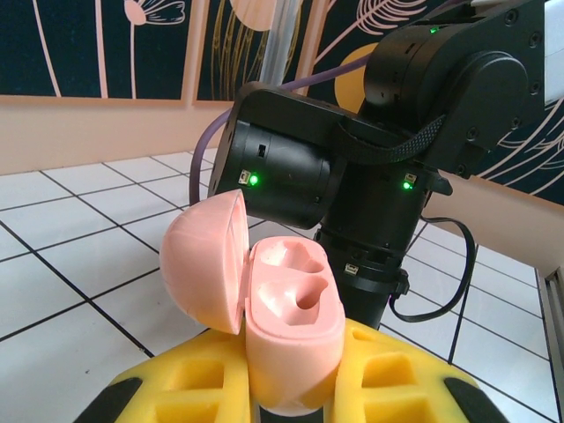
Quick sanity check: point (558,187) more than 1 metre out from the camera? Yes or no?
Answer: no
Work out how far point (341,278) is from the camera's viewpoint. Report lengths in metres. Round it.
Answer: I'd estimate 0.20 metres.
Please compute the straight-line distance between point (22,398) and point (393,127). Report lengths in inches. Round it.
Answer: Roughly 12 inches.
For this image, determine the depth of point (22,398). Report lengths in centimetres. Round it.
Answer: About 23 centimetres from the camera.
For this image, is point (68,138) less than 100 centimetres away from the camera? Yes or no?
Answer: yes
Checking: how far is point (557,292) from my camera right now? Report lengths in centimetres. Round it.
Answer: It's 60 centimetres away.
